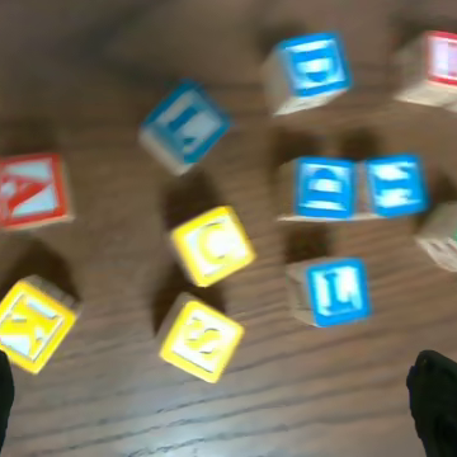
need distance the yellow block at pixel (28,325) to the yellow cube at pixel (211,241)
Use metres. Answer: About 0.088 m, straight-line.
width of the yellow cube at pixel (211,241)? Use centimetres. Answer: 3.2 cm
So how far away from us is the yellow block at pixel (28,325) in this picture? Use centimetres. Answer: Approximately 17.6 cm.
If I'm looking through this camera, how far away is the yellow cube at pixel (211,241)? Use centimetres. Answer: I'd estimate 19.4 cm.
